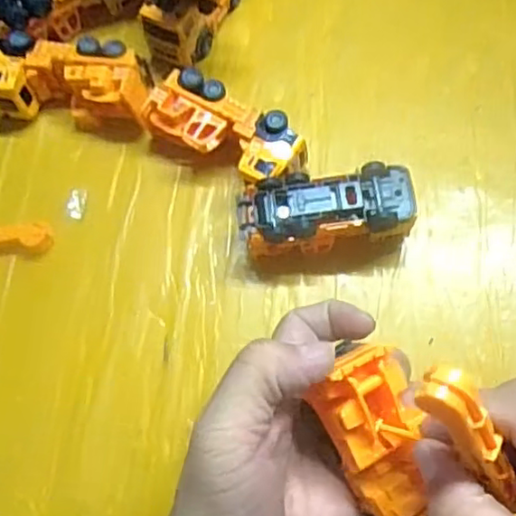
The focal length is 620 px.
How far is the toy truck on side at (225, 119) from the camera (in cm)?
39.8
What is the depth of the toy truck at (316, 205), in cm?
38.0
